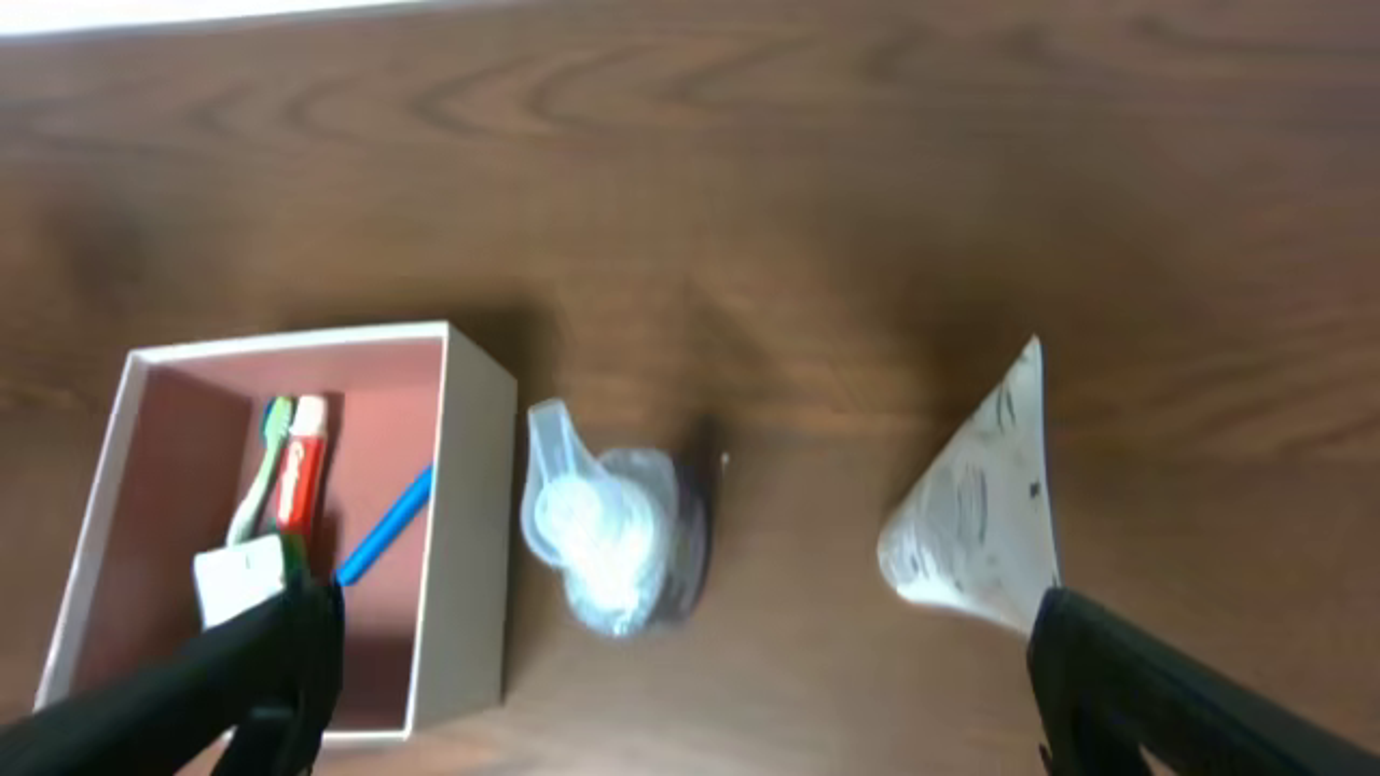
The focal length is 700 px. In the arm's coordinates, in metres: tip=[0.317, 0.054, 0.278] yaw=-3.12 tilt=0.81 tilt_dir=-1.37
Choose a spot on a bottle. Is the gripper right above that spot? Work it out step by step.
Bottle: pixel (615, 527)
Where the gripper would land: (790, 647)
Gap right in the image ≈ -0.056 m
Gap up in the image ≈ 0.041 m
Image right, in the arm's axes = (cos(yaw), sin(yaw)) = (cos(-3.12), sin(-3.12)) = (-1.000, -0.022)
Image up, in the arm's axes = (-sin(yaw), cos(yaw)) = (0.022, -1.000)
Move = gap right × image right + gap up × image up = -0.056 × (-1.000, -0.022) + 0.041 × (0.022, -1.000) = (0.057, -0.040) m
New position = tip + move = (0.317, 0.054) + (0.057, -0.040) = (0.374, 0.014) m
Length of the move = √(0.057² + (-0.040)²) = 0.070 m
Lined up (within 0.02 m)? 0.070 ≥ 0.02, so no
